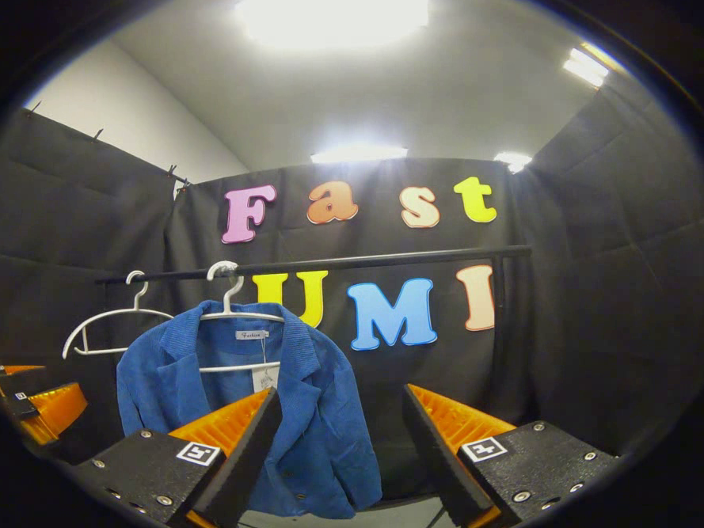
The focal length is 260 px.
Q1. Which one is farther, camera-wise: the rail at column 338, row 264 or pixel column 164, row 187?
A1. pixel column 164, row 187

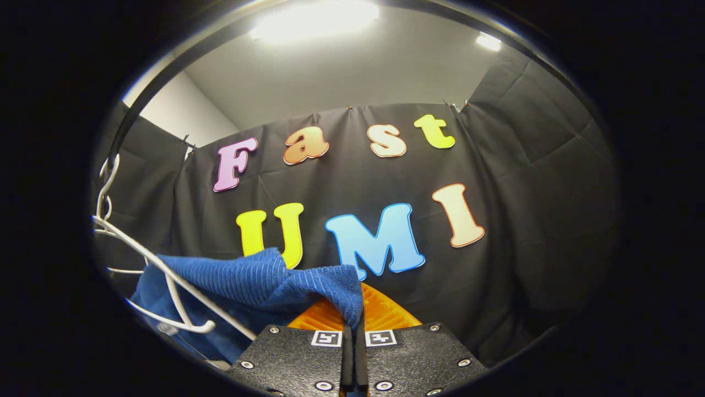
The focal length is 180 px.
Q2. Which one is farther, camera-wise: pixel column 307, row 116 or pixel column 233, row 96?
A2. pixel column 233, row 96

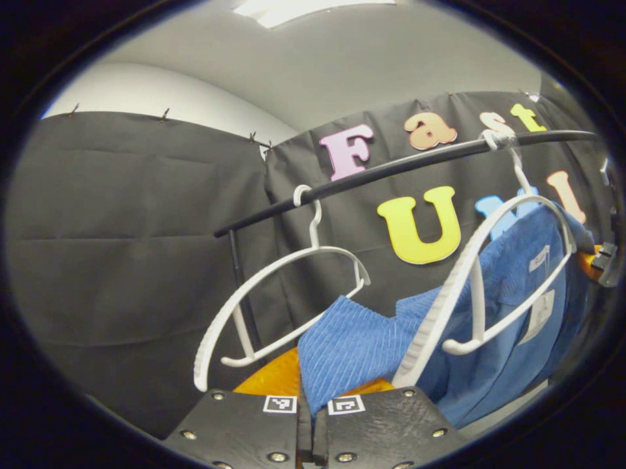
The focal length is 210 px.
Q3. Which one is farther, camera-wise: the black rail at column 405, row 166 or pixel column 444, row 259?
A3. pixel column 444, row 259

